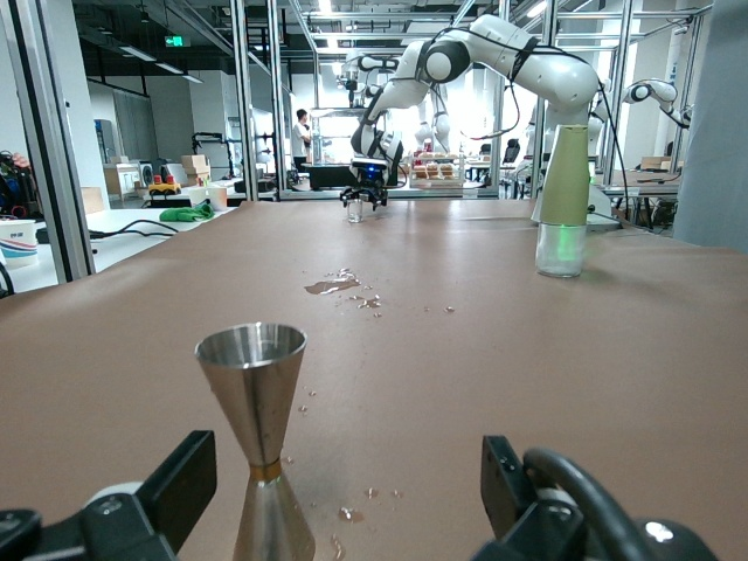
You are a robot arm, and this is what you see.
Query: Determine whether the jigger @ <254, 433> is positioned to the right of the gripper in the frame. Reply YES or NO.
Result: NO.
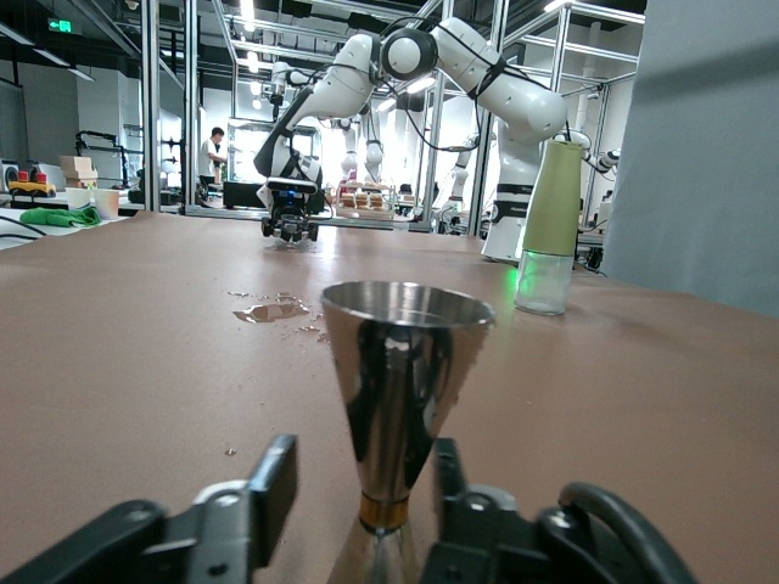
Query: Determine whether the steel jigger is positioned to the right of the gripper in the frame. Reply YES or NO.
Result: YES.
